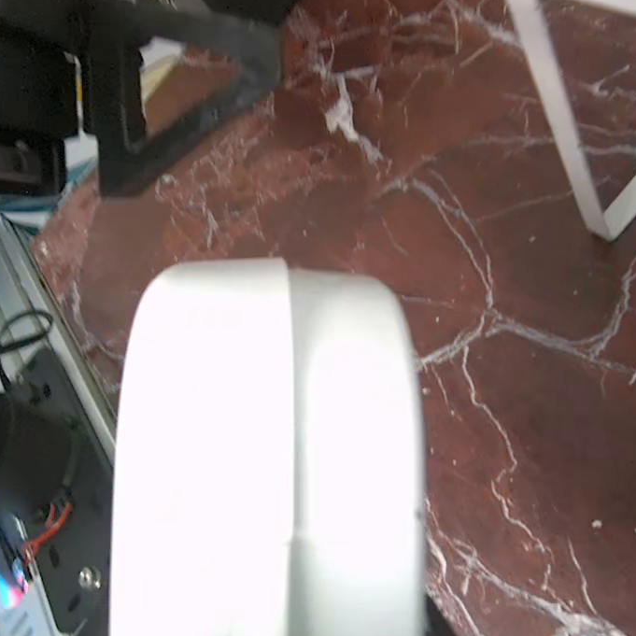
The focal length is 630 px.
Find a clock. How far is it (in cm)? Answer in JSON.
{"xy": [267, 536], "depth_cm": 7.3}
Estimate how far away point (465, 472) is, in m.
0.291
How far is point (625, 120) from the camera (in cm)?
32.1
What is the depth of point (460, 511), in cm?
28.5
